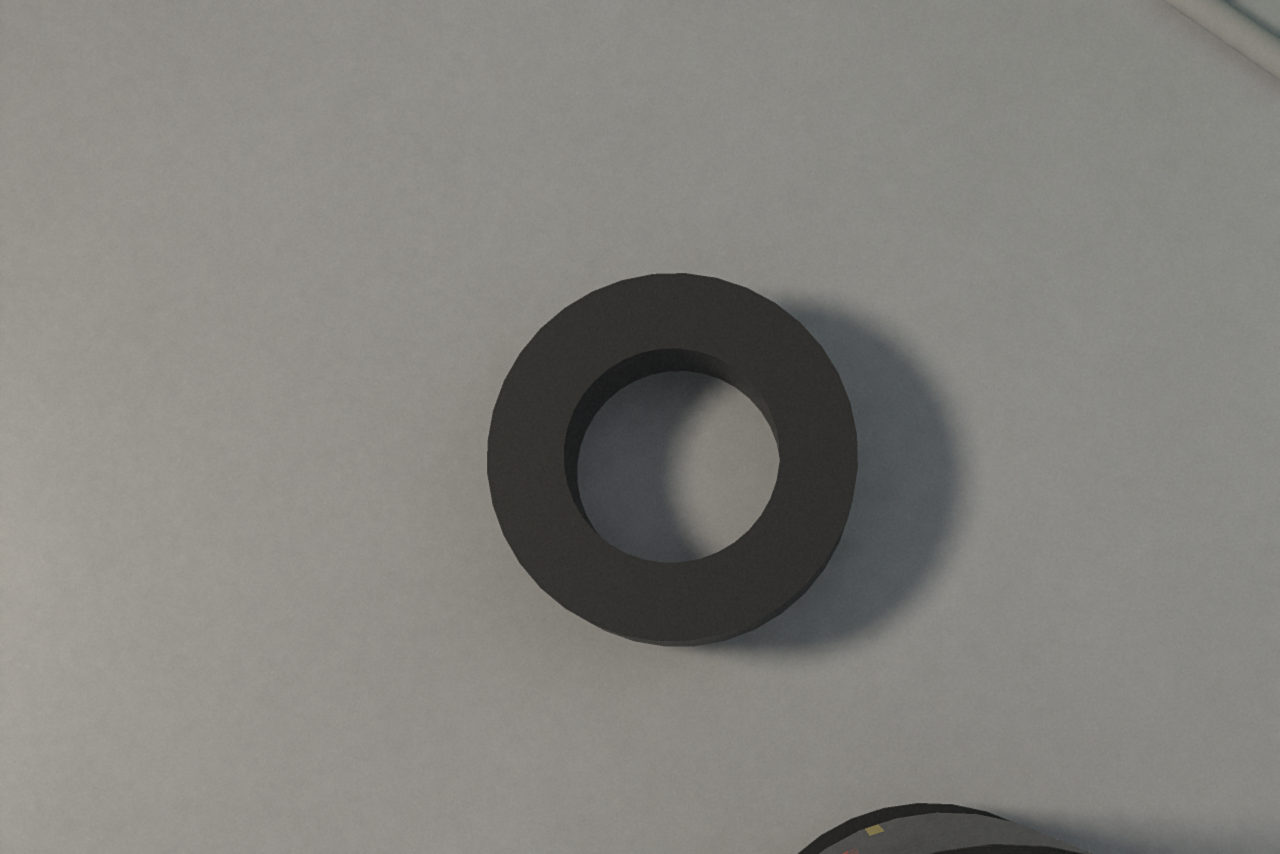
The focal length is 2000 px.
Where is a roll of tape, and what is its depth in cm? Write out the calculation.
Location: (630, 351)
Edge pixels: (511, 367), (835, 547)
Size in the image = sqrt((835 - 511)^2 + (547 - 367)^2) = 371 px
True size: about 5.5 cm
Depth = focal length * true size / size in the image = 2000 * 5.5 / 371 = 29.6 cm
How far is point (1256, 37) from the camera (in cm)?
31.2
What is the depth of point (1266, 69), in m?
0.31
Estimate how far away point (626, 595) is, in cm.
29.3
